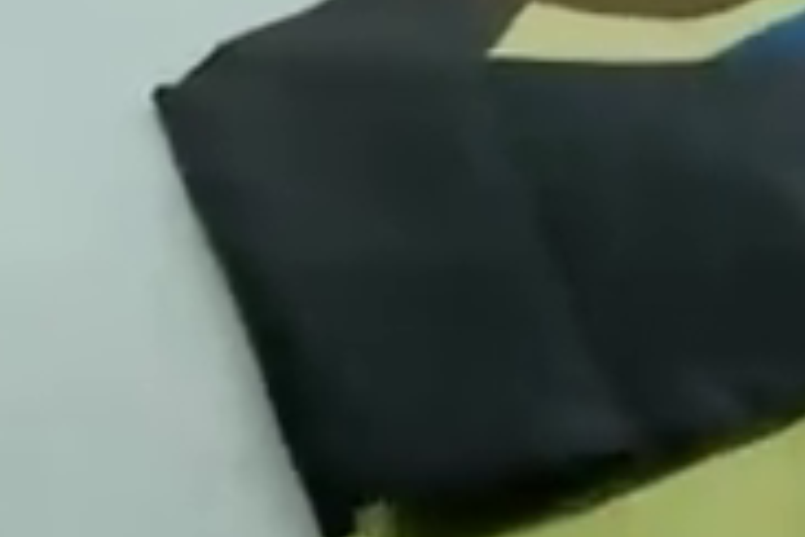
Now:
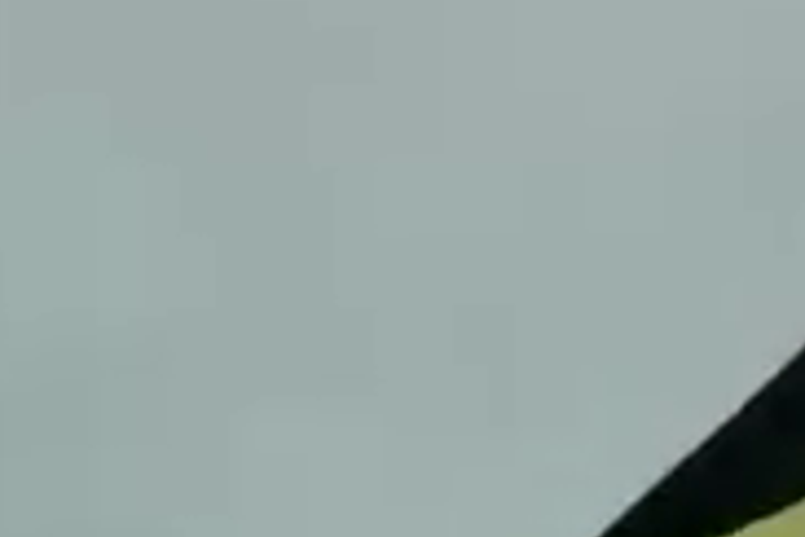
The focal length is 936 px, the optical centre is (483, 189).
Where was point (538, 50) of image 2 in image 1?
out of view
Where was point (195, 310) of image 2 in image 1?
[6, 96]
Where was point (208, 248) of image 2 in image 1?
[18, 63]
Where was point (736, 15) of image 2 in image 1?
out of view
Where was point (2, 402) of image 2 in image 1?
out of view
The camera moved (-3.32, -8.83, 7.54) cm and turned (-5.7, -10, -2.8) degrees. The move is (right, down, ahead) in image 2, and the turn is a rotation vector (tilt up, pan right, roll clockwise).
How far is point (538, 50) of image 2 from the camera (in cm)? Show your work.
Match in image 1: out of view, so can't triangulate
Depth ≈ 25.1 cm
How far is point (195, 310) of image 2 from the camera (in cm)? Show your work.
Match in image 1: (6, 96)
Lens distortion: too large to triangulate
Depth ≈ 20.2 cm
